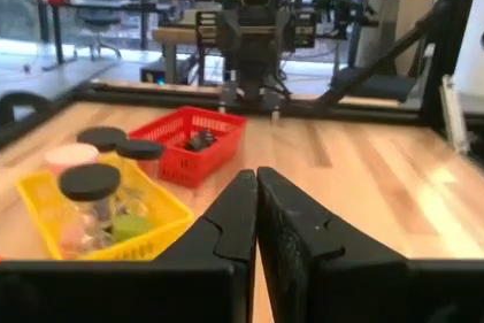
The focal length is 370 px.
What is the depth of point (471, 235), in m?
0.408
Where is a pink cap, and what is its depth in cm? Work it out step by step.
Location: (73, 155)
Edge pixels: (48, 164), (94, 148)
Span in pixels = √((94 − 48)² + (164 − 148)²) = 49 px
Actual span ≈ 4.1 cm
Distance = focal length × actual span ÷ span in pixels = 370 × 4.1 ÷ 49 = 31.0 cm
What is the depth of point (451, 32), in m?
0.675
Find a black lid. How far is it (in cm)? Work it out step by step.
Location: (87, 181)
Edge pixels: (60, 182), (118, 182)
Span in pixels = 118 − 60 = 58 px
Actual span ≈ 4.4 cm
Distance = focal length × actual span ÷ span in pixels = 370 × 4.4 ÷ 58 = 28.1 cm
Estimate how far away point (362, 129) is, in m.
0.709
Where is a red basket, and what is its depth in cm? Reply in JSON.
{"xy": [187, 167], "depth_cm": 45.9}
